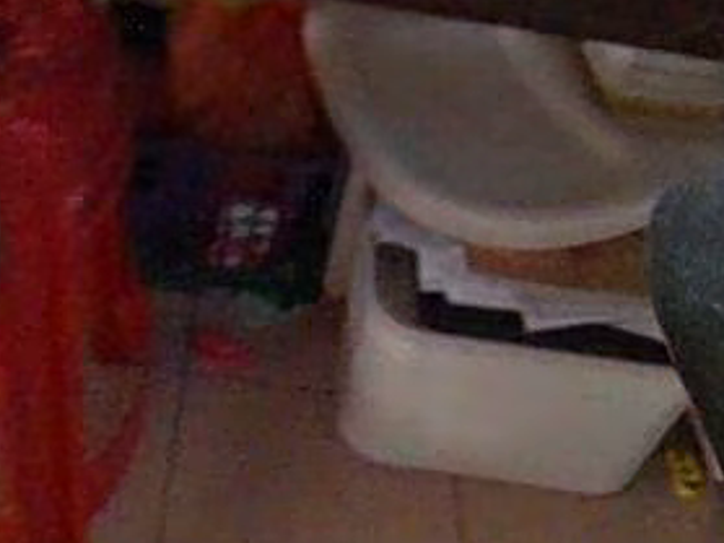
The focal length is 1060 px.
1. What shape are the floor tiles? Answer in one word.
Rectangular
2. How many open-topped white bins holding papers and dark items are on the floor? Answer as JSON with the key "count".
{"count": 1}
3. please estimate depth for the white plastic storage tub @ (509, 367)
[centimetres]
96.7
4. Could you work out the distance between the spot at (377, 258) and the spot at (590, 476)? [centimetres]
33.6
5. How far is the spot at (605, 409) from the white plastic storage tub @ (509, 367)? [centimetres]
10.9
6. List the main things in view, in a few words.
White plastic tub, white stool or chair seat, red plastic bag, dark bag, tiled floor
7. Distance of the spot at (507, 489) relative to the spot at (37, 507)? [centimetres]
47.6
